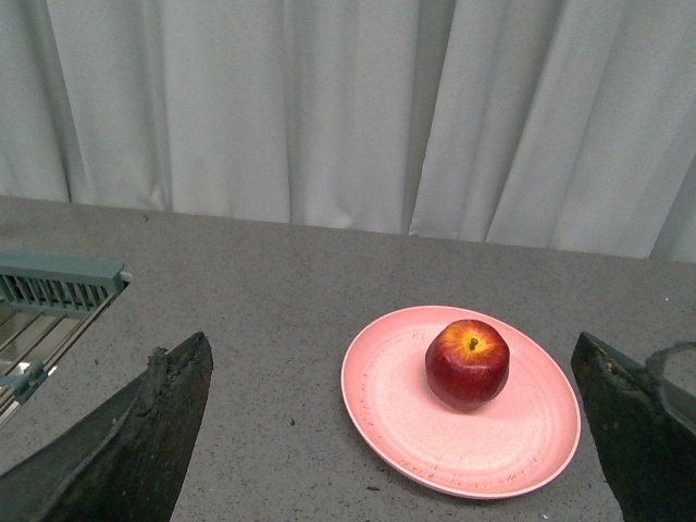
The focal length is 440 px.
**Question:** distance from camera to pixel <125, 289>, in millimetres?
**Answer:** Approx. 572 millimetres.

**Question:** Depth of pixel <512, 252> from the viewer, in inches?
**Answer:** Approx. 27.5 inches.

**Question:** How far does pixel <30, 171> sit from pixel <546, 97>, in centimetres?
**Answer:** Approx. 83.0 centimetres.

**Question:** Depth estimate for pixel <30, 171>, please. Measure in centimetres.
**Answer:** Approx. 74.1 centimetres.

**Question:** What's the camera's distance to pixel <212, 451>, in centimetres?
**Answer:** Approx. 38.0 centimetres.

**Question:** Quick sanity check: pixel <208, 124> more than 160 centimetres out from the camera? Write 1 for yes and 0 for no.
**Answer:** 0

